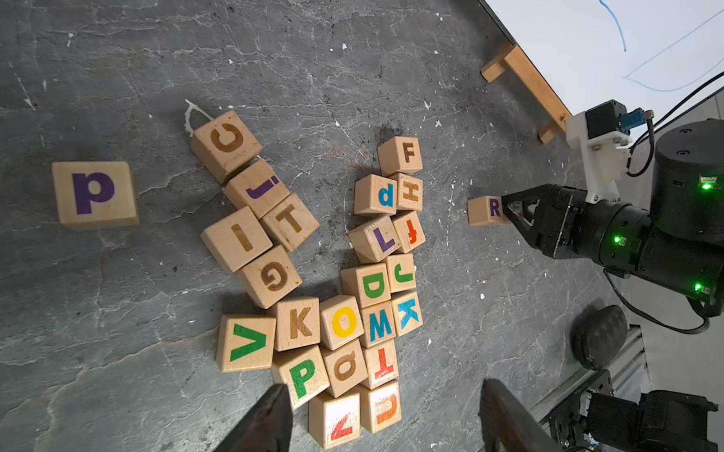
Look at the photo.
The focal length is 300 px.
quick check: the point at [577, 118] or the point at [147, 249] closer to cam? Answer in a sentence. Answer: Between the point at [577, 118] and the point at [147, 249], the one more in the foreground is the point at [147, 249].
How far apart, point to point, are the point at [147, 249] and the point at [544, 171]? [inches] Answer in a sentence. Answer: The point at [147, 249] and the point at [544, 171] are 20.8 inches apart.
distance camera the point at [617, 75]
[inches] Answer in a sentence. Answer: The camera is separated from the point at [617, 75] by 15.9 inches.
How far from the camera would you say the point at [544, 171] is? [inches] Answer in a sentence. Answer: The point at [544, 171] sits 18.9 inches from the camera.
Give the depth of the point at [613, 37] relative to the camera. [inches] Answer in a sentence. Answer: The range from the camera to the point at [613, 37] is 14.6 inches.
